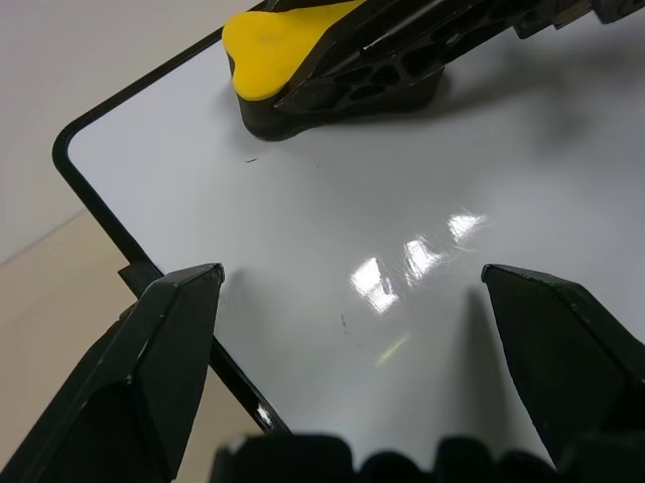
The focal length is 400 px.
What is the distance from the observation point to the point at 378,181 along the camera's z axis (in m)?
0.129

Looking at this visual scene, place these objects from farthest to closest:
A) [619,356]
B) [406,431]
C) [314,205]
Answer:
[314,205], [406,431], [619,356]

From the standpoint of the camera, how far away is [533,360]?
81 millimetres

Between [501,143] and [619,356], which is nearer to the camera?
[619,356]

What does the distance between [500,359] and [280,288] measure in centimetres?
6.3

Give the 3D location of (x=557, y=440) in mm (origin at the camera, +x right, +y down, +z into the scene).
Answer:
(44, 37, 73)

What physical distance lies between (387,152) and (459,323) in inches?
2.35

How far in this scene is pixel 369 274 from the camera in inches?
4.56

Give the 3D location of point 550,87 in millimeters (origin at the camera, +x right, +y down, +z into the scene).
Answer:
(79, -55, 136)

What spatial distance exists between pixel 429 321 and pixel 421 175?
4.7 cm

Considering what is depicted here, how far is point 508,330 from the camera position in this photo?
0.297 ft

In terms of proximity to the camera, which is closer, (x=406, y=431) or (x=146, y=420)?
(x=146, y=420)

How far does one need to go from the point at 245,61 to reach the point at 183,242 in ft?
0.196

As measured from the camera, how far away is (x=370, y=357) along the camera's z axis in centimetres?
10.6

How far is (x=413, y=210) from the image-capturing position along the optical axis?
12.3cm

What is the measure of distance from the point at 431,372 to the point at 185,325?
0.064m

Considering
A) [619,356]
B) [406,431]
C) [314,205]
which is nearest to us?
[619,356]

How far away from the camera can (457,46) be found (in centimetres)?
10.7

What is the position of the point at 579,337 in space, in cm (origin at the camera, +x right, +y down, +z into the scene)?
(4.4, 1.6, 6.7)

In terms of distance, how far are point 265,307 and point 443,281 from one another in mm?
51

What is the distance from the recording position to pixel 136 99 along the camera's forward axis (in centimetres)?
14.6

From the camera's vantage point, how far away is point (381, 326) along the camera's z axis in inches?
4.30
